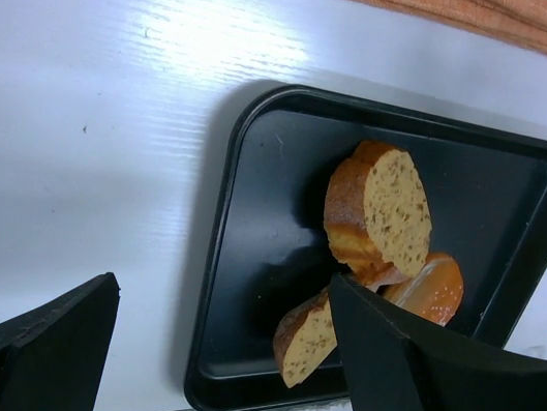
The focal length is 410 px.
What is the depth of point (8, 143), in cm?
20.0
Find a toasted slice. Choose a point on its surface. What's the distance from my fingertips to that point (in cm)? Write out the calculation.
Where the fingertips would meet: at (222, 281), depth ≈ 14.9 cm
Toasted slice: at (304, 339), depth ≈ 27.6 cm
Forward = object depth - fingertip depth = 27.6 - 14.9 = 12.7 cm
Right of the fingertips ≈ 5.0 cm
Down from the fingertips ≈ 5.5 cm
Distance = √(forward² + right² + down²) = √(12.7² + 5.0² + 5.5²) = 14.7 cm
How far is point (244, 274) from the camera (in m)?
0.287
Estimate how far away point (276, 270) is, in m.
0.296
